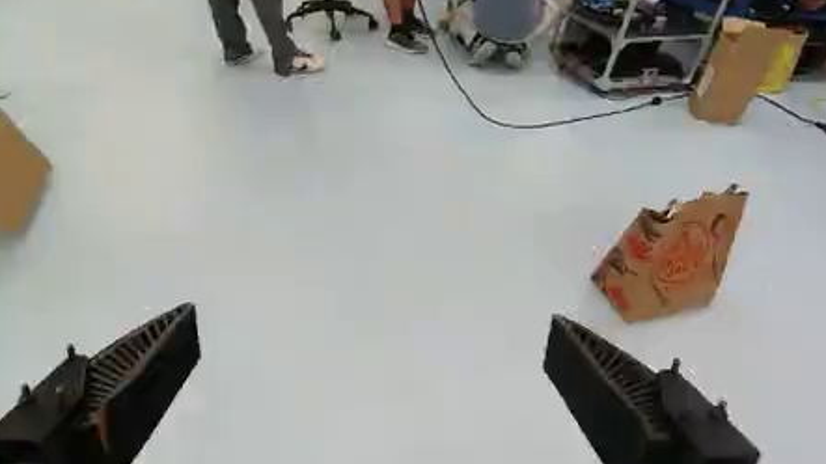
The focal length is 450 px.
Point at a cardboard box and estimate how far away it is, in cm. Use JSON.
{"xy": [741, 60], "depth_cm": 199.8}
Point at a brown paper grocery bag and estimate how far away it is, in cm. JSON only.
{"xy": [662, 267], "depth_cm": 119.8}
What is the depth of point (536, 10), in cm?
225.3
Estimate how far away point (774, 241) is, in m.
1.507
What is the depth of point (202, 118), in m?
2.004
